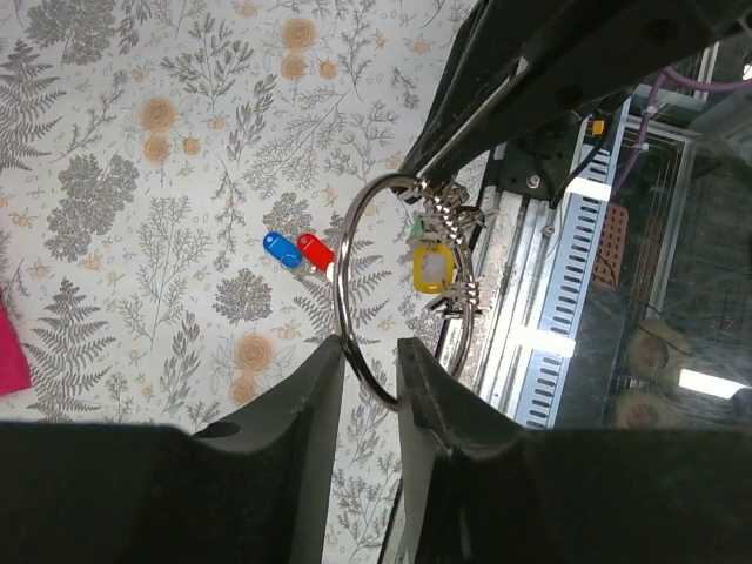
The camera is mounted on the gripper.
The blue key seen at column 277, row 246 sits 35.1 cm from the gripper's fingertips.
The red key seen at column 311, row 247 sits 33.6 cm from the gripper's fingertips.
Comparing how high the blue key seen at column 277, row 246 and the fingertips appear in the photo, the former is higher.
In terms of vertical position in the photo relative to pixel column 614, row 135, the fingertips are further down.
